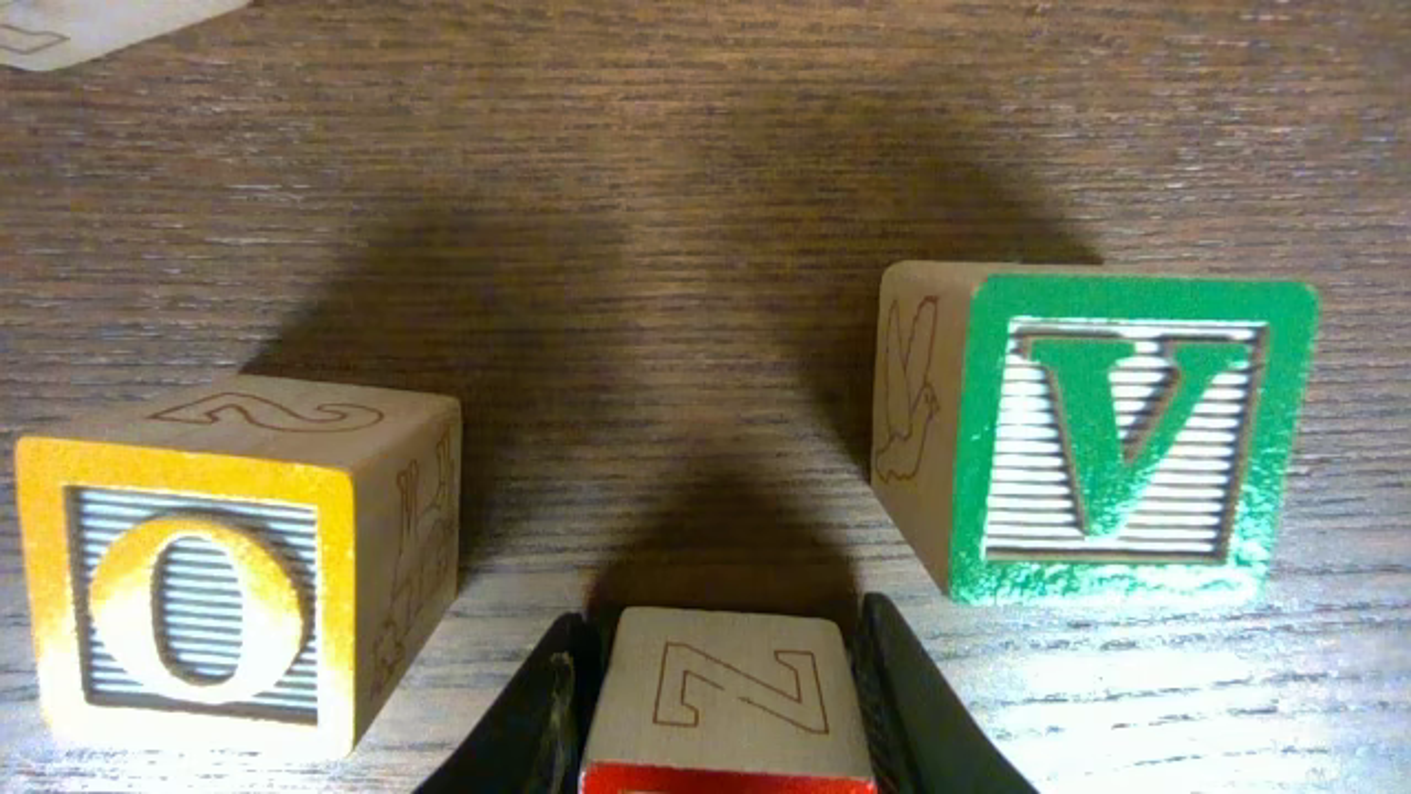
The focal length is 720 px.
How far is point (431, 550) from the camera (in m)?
0.09
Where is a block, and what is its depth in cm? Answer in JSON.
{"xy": [237, 506], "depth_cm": 6.4}
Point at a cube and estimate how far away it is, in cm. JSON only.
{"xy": [728, 715], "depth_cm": 7.6}
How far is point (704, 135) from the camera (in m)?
0.09
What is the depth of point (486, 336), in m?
0.09
